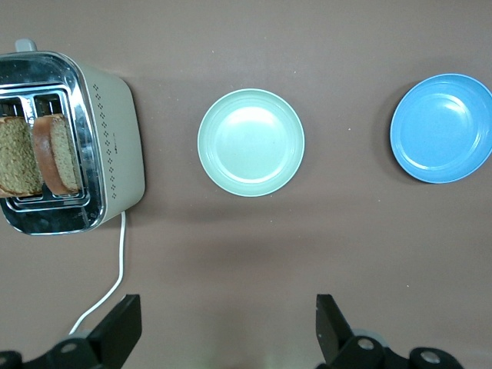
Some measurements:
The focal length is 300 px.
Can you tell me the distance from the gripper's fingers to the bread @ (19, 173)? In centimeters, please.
The fingertips are 39.2 cm from the bread @ (19, 173).
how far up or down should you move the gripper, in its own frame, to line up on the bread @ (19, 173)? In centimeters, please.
For the arm to point straight at the bread @ (19, 173), its up/down shift in gripper coordinates is 6.1 cm up.
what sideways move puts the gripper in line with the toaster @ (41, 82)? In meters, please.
0.261 m left, more or less.
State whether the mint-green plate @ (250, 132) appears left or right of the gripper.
Right, as far as I can tell.
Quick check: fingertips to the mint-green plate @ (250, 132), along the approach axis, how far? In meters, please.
Looks like 0.418 m.
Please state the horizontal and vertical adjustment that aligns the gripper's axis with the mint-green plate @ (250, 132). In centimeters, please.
The sideways and vertical offset from the gripper's axis to the mint-green plate @ (250, 132) is 1.3 cm right and 13.1 cm up.
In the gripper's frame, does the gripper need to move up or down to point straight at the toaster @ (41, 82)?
For pointing at the toaster @ (41, 82), the required vertical shift in the tool frame is up.
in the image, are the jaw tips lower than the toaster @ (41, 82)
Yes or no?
Yes.
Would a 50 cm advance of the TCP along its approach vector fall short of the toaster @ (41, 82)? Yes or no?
No.
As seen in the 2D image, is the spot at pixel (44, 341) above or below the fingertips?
The spot at pixel (44, 341) appears below the fingertips in the 2D image.
